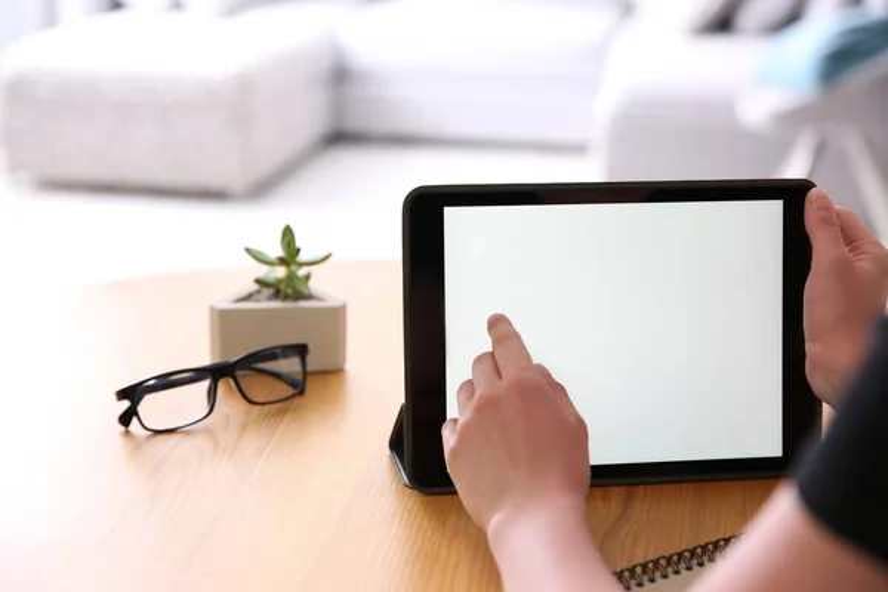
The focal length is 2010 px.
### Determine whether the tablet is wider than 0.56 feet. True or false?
True

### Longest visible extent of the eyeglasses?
Approx. 0.4 feet

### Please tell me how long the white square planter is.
Approx. 0.3 feet

